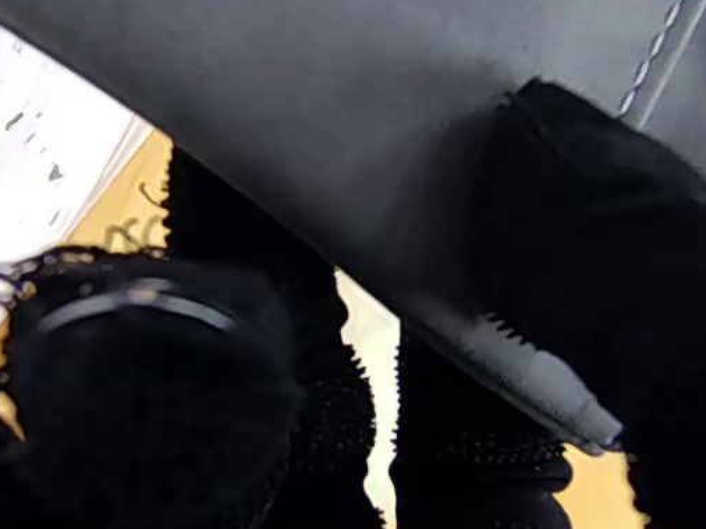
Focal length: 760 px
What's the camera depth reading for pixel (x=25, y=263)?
Maybe 46.6 cm.

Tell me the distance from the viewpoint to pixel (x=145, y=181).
Pixel (x=145, y=181) sits about 55.0 cm away.

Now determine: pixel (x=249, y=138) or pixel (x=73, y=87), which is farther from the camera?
Pixel (x=73, y=87) is the farther one.

